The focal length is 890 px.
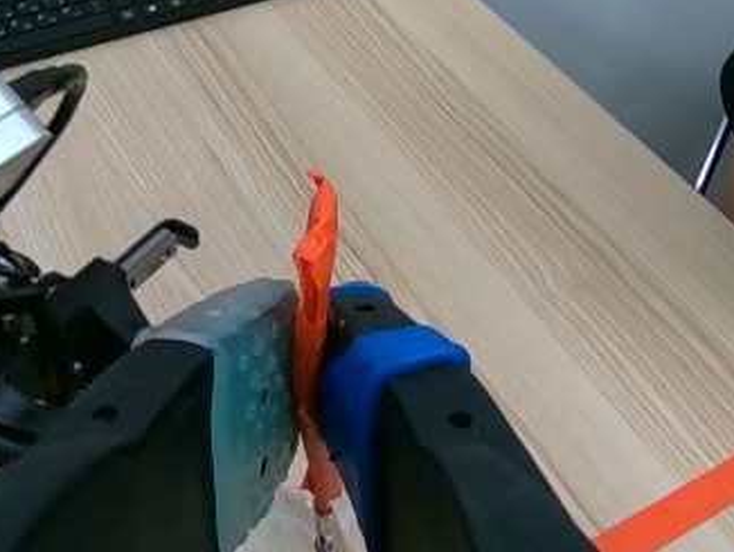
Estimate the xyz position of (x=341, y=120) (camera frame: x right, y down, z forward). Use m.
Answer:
(-0.018, -0.109, 0.625)

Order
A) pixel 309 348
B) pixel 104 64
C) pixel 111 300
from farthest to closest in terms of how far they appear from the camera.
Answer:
1. pixel 104 64
2. pixel 111 300
3. pixel 309 348

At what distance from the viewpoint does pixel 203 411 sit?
0.10m

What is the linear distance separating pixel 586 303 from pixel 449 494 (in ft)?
1.49

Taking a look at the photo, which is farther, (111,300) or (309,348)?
(111,300)

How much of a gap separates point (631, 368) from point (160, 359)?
0.42 m

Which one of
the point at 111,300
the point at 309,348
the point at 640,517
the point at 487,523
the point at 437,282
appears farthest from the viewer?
the point at 437,282

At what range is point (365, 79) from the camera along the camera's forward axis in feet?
2.15

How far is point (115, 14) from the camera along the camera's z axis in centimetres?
68.6

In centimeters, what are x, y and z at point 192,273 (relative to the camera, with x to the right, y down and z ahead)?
(-10.4, -0.1, 53.3)

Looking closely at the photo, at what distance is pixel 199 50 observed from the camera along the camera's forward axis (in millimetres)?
676

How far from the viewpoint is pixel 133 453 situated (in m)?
0.08

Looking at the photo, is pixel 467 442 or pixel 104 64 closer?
pixel 467 442

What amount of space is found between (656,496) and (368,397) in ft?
1.23

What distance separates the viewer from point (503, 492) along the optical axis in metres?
0.08

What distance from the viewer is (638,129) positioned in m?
0.98

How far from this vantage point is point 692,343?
0.49 meters

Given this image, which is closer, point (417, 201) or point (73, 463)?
point (73, 463)

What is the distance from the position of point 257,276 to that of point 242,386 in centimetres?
42.8

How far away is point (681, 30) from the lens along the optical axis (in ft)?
2.89

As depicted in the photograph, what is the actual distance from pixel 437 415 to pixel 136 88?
0.60m

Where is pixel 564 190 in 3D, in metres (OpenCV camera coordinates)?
(0.130, -0.056, 0.579)

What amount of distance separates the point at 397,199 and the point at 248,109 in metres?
0.14
